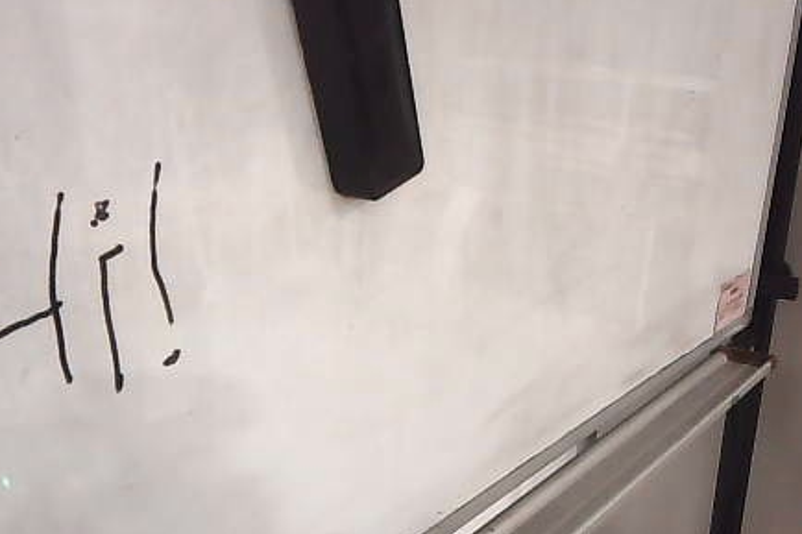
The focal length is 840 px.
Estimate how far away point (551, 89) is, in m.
0.608
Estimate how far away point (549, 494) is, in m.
0.752
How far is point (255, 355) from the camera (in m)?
0.444
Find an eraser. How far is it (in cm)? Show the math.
Pixel: (353, 61)
Opposite edges: (307, 75), (407, 60)
Size in pixels = √((407 - 307)² + (75 - 60)²) = 101 px
Real size ≈ 5.2 cm
Distance from the camera = focal length · real size / size in pixels = 840 · 5.2 / 101 = 43.2 cm
